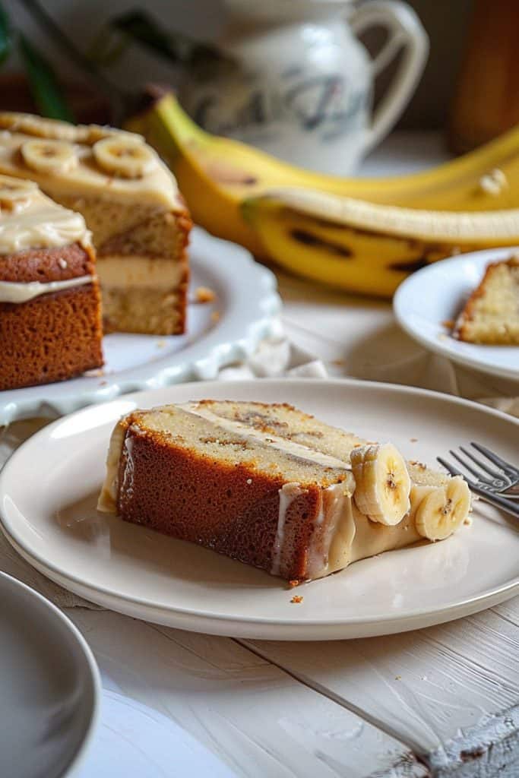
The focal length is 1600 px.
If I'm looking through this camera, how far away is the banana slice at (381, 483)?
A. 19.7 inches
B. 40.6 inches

A

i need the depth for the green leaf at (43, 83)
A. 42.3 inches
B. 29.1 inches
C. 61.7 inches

A

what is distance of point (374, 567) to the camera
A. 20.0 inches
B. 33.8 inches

A

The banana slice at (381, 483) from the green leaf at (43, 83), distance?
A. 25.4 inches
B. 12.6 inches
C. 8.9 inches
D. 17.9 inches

A

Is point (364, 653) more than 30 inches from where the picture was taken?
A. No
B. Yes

A

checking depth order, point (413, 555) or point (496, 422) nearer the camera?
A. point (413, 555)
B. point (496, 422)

A

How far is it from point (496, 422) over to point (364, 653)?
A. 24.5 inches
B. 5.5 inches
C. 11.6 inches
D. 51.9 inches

B

